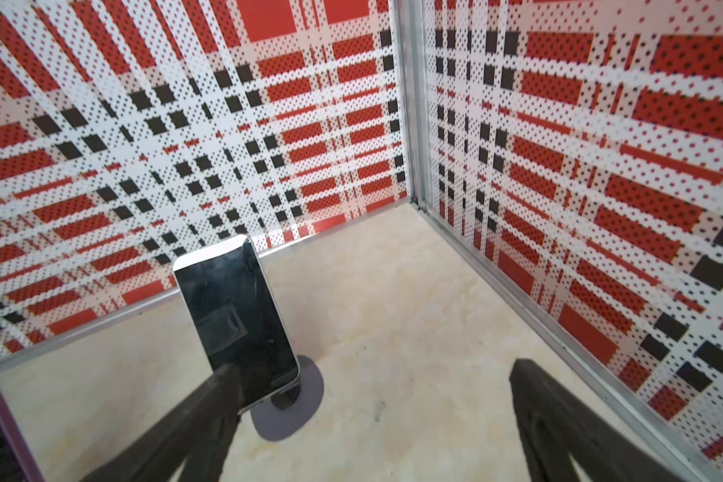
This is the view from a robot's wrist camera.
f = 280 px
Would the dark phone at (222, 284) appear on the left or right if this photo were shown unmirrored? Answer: Left
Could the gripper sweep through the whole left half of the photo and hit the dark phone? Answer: Yes
